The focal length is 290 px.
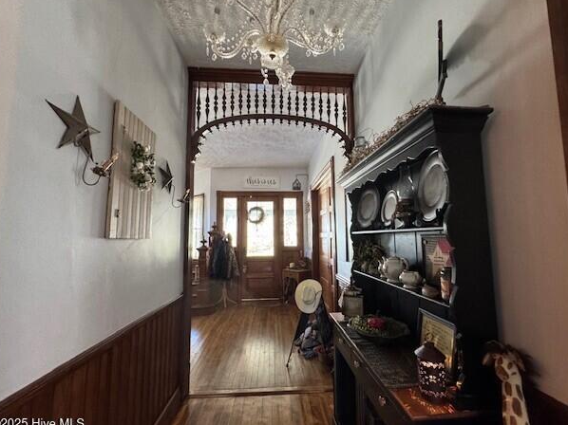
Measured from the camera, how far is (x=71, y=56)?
109cm

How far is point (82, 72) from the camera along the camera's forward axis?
1152 millimetres

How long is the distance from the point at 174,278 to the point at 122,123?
4.32ft

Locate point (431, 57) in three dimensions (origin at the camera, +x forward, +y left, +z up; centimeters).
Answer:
(143, -75, 78)

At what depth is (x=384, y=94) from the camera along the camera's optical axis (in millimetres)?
2048

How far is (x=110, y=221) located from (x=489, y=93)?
1.65m

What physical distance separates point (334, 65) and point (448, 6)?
141 centimetres

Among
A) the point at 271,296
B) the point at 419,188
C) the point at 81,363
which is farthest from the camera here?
the point at 271,296

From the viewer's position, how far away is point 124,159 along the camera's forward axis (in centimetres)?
147

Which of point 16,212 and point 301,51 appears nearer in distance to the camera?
point 16,212

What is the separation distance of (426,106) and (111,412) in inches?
74.6

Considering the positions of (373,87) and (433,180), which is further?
(373,87)

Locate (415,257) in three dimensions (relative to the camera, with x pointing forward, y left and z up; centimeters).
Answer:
(151, -71, -24)

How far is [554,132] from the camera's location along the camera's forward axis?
787 millimetres

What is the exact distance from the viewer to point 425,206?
131 cm

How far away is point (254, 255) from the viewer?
603 cm

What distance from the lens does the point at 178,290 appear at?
2410 mm

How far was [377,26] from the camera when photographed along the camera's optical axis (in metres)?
2.14

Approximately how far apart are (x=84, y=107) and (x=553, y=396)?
1.86 metres

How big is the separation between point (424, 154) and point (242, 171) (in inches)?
203

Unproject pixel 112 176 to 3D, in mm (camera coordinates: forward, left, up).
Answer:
(1346, 796, 164)

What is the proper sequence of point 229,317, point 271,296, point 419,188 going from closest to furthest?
point 419,188 < point 229,317 < point 271,296

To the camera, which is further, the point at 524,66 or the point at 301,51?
the point at 301,51
